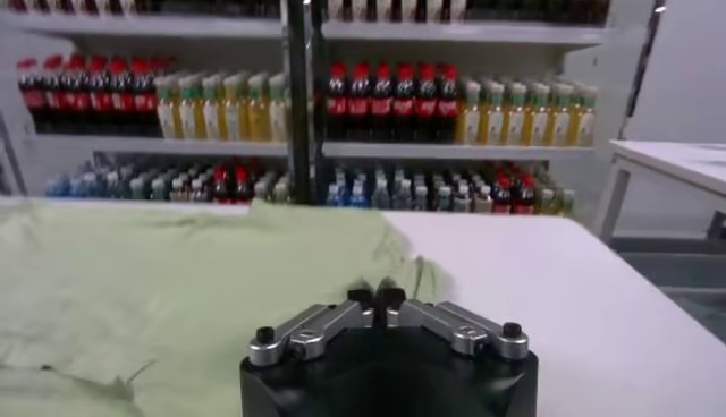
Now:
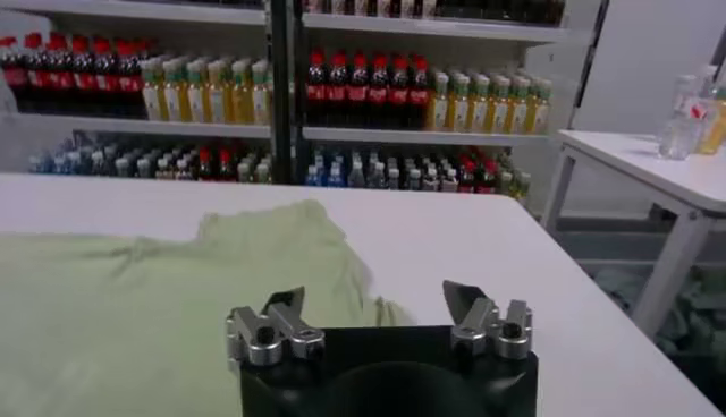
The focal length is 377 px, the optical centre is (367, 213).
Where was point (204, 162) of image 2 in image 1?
[220, 182]
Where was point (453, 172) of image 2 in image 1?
[486, 189]
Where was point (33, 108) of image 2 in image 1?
[51, 129]
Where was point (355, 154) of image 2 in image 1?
[379, 172]
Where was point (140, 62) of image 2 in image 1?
[155, 80]
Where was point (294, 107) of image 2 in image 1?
[313, 123]
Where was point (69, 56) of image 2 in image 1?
[87, 76]
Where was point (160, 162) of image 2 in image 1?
[175, 182]
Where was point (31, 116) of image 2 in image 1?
[48, 137]
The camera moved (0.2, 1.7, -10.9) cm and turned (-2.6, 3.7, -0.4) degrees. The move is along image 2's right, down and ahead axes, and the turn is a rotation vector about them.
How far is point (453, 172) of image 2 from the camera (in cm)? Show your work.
Match in image 1: (486, 189)
Lens distortion: small
With the camera's turn undone = (486, 189) rotated by (2.6, -3.7, 0.4) degrees = (460, 173)
Shift in x = 460 - 453 = 7 px, too small to triangulate
Estimated depth ≈ 139.2 cm
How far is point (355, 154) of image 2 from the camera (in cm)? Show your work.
Match in image 1: (379, 172)
Lens distortion: small
With the camera's turn undone = (379, 172) rotated by (2.6, -3.7, 0.4) degrees = (355, 155)
Shift in y = 155 - 154 = 1 px, too small to triangulate
Estimated depth ≈ 147.1 cm
